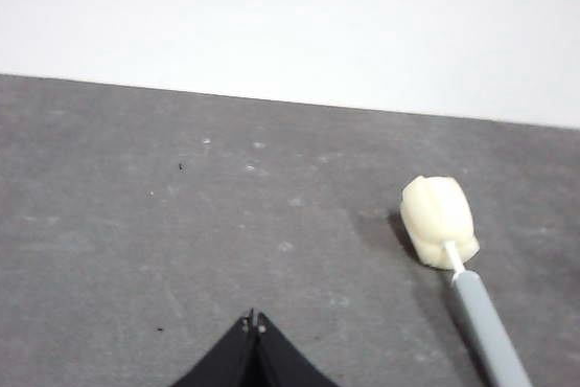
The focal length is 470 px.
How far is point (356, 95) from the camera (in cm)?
74.3
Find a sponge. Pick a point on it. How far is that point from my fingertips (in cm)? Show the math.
Where the fingertips would meet: pixel (253, 328), depth ≈ 13.3 cm
Sponge: pixel (437, 217), depth ≈ 37.4 cm
Forward = object depth - fingertip depth = 37.4 - 13.3 = 24.1 cm
Right of the fingertips ≈ 14.4 cm
Down from the fingertips ≈ -3.9 cm
Distance = √(forward² + right² + down²) = √(24.1² + 14.4² + (-3.9)²) = 28.3 cm
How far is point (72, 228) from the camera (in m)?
0.379
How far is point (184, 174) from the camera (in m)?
0.489
